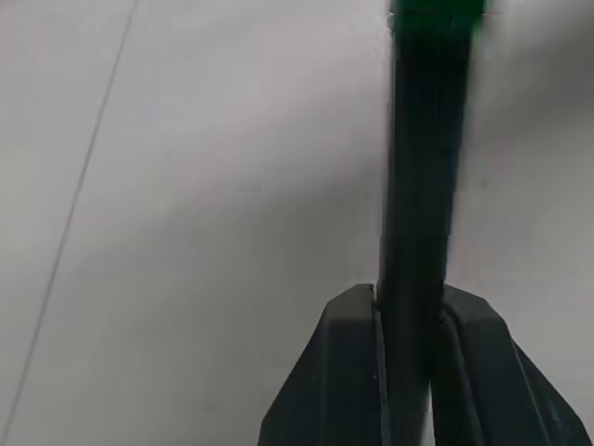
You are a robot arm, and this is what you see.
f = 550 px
If you measured straight from point 18,439 to point 422,70 with a ruler, what would you get? Reply in plain English. The distance from point 18,439 to point 422,70 is 22.5 cm.
What depth would a depth sensor at the camera report for point 156,36? Reply in plain English. Seen from the camera, point 156,36 lies at a depth of 38.1 cm.
Depth reading at point 293,416? Reply in plain English. The camera is separated from point 293,416 by 6.5 cm.
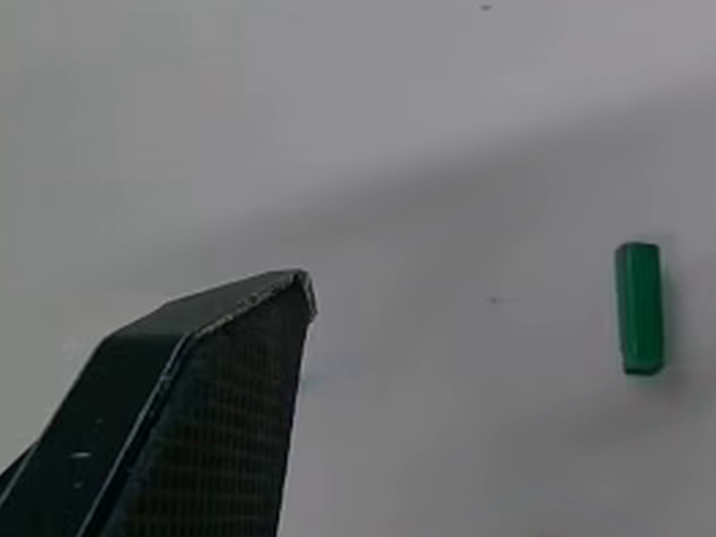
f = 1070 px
If you measured straight from point 120,419 to point 196,494 with a ruler, what would you get? Reply in plain English. The distance from point 120,419 to point 196,494 is 0.8 cm.
What depth would a depth sensor at the camera report for point 598,343? Reply in plain English. Seen from the camera, point 598,343 lies at a depth of 25.6 cm.
Depth reading at point 676,446? Reply in plain English. The camera is separated from point 676,446 by 24.4 cm.
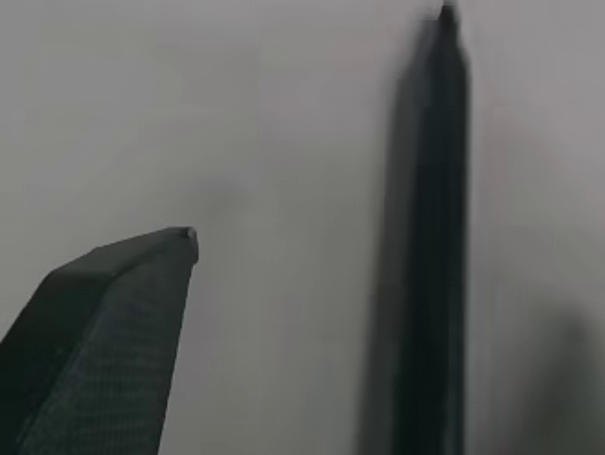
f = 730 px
If you measured straight from point 484,163 to point 333,354 with a ruler, what would you get? Reply in plain English. The distance from point 484,163 to point 333,354 is 4.1 cm.
What depth would a depth sensor at the camera report for point 76,374? Reply in plain English. Seen from the camera, point 76,374 lies at a depth of 6.8 cm.
Depth reading at point 140,249? Reply in plain English. The camera is separated from point 140,249 by 8.7 cm.
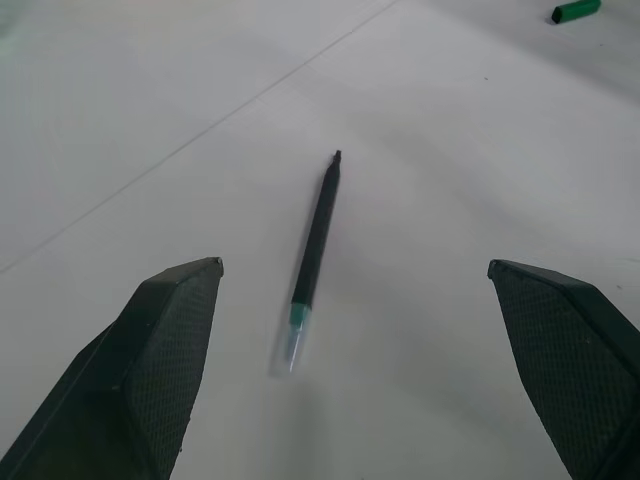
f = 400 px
If you measured straight from point 19,263 to point 48,257 with a ruler, what would you get? Reply in plain English. The distance from point 19,263 to point 48,257 is 1.8 cm.
What depth would a depth sensor at the camera report for point 164,463? Reply in plain English. Seen from the camera, point 164,463 lies at a depth of 6.7 cm.
Depth reading at point 48,257? Reply in plain English. The camera is separated from point 48,257 by 22.6 cm.
